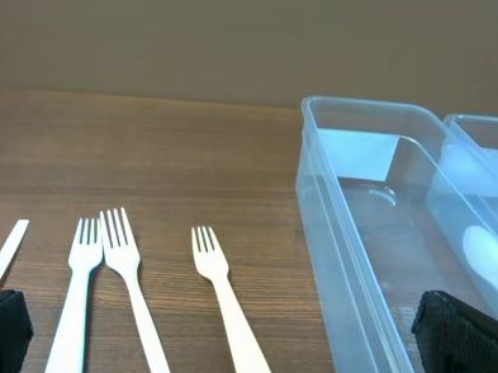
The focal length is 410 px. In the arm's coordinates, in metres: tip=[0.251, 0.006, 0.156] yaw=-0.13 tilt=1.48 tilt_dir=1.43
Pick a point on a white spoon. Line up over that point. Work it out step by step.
White spoon: pixel (492, 264)
Where the gripper would land: below the image
Gap right in the image ≈ 0.231 m
Gap up in the image ≈ 0.177 m
Image right, in the arm's axes = (cos(yaw), sin(yaw)) = (cos(-0.13), sin(-0.13)) = (0.992, -0.130)
Image up, in the arm's axes = (-sin(yaw), cos(yaw)) = (0.130, 0.992)
Move = gap right × image right + gap up × image up = 0.231 × (0.992, -0.130) + 0.177 × (0.130, 0.992) = (0.252, 0.146) m
Target = tip + move = (0.251, 0.006) + (0.252, 0.146) = (0.503, 0.152) m
Length of the move = √(0.252² + 0.146²) = 0.291 m
Already lined up (within 0.02 m)? 0.291 ≥ 0.02, so no
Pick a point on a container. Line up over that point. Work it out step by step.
Container: pixel (412, 212)
Where the gripper would land: below the image
Gap right in the image ≈ 0.209 m
Gap up in the image ≈ 0.273 m
Image right, in the arm's axes = (cos(yaw), sin(yaw)) = (cos(-0.13), sin(-0.13)) = (0.992, -0.130)
Image up, in the arm's axes = (-sin(yaw), cos(yaw)) = (0.130, 0.992)
Move = gap right × image right + gap up × image up = 0.209 × (0.992, -0.130) + 0.273 × (0.130, 0.992) = (0.243, 0.244) m
Target = tip + move = (0.251, 0.006) + (0.243, 0.244) = (0.494, 0.250) m
Length of the move = √(0.243² + 0.244²) = 0.344 m
Already lined up (within 0.02 m)? 0.344 ≥ 0.02, so no
